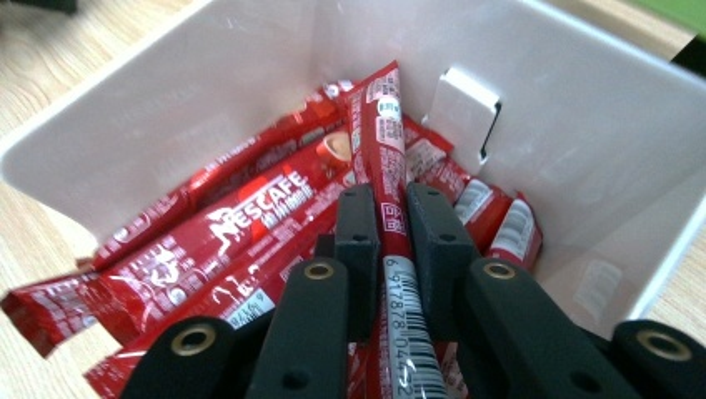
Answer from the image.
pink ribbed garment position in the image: Not in the image
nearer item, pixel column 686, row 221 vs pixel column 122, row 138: pixel column 686, row 221
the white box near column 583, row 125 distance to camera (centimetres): 10.9
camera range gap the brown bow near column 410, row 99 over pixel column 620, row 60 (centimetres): Not in frame
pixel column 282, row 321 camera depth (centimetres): 5.8
